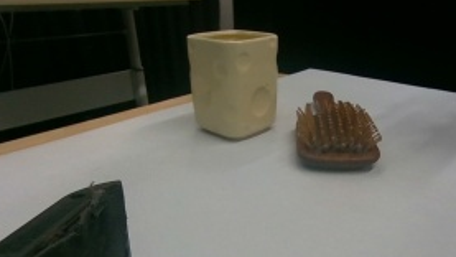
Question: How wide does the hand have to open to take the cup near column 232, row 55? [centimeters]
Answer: 9.7 cm

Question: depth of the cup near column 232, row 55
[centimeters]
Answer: 36.3 cm

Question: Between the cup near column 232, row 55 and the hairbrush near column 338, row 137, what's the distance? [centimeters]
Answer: 13.6 cm

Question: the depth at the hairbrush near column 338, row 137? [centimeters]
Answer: 34.9 cm

